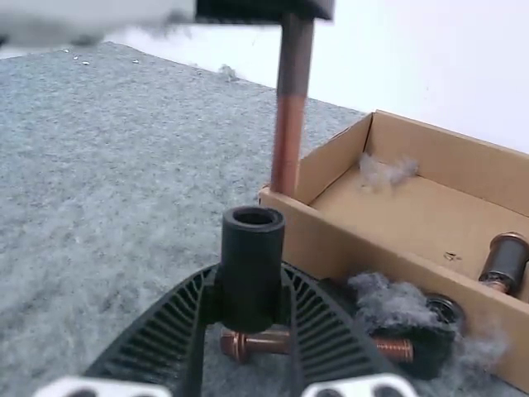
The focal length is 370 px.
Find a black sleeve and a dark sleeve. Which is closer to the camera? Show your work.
Black sleeve: at (251, 256), depth ≈ 10.8 cm
Dark sleeve: at (442, 310), depth ≈ 14.7 cm
Comparison: 10.8 < 14.7
Closer to the camera: black sleeve
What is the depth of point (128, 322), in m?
0.17
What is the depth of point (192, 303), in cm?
10.1
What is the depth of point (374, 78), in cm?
40.5
